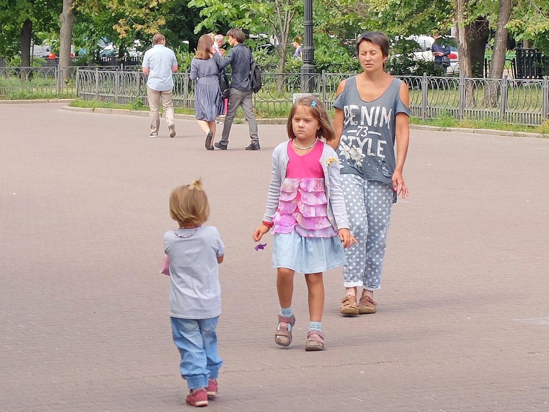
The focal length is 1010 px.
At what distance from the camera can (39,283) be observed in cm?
718

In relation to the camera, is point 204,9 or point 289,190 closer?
point 289,190

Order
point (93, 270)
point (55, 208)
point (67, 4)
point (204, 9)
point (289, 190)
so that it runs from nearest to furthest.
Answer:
point (289, 190)
point (93, 270)
point (55, 208)
point (204, 9)
point (67, 4)

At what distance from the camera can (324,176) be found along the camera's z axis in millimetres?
5590

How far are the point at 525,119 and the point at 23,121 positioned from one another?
11285 millimetres

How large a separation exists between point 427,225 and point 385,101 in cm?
353

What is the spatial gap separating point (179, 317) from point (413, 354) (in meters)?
1.48

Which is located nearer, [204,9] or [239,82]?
[239,82]

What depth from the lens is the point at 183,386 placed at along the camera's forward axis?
4875 millimetres

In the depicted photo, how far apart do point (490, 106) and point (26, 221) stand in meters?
13.1

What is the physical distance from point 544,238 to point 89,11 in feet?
112

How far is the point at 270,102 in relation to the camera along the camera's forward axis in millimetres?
23344

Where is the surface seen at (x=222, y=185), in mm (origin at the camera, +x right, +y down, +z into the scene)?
(-634, -244, 12313)

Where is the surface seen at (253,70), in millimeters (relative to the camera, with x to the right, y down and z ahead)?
(-353, -2237, 16750)

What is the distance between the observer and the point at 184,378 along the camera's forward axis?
4.62 metres

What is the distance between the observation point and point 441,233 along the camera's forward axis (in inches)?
360

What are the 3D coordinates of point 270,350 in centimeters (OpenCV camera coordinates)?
(-2, 79, 553)

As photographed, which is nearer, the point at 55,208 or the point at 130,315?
the point at 130,315

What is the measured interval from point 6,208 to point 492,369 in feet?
22.5

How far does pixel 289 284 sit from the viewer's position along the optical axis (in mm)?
5551

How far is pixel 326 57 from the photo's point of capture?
31609 mm

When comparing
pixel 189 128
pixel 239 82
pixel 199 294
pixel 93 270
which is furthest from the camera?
pixel 189 128

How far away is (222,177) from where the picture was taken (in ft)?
43.1
